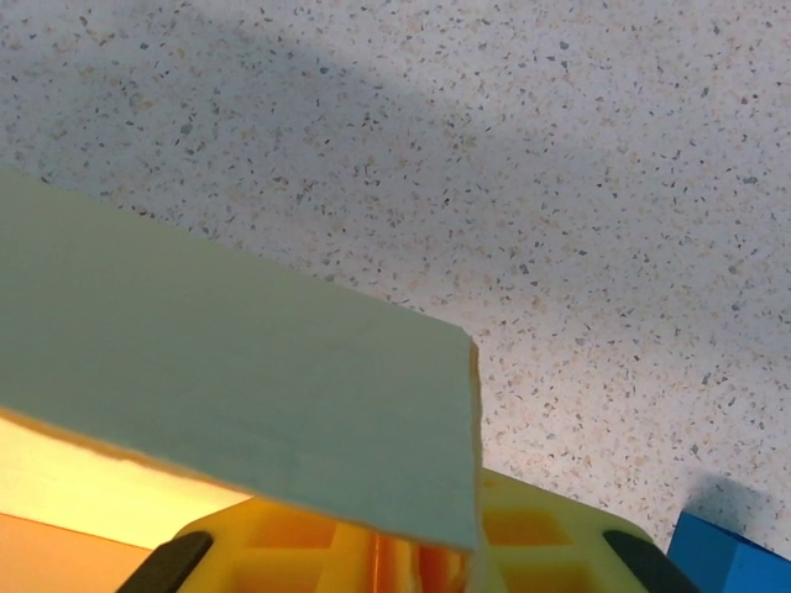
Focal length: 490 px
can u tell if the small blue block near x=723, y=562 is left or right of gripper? To reach the small blue block near x=723, y=562, the hand has to go right.
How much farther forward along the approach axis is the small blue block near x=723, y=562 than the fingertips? The axial distance from the jaws to the small blue block near x=723, y=562 is 5.3 centimeters.
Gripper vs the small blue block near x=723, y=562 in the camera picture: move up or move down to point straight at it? Per the wrist feed, pointing the jaws at the small blue block near x=723, y=562 needs a move down.
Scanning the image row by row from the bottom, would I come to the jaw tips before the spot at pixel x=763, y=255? Yes.
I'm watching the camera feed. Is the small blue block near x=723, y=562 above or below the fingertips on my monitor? In the image, the small blue block near x=723, y=562 is below the fingertips.
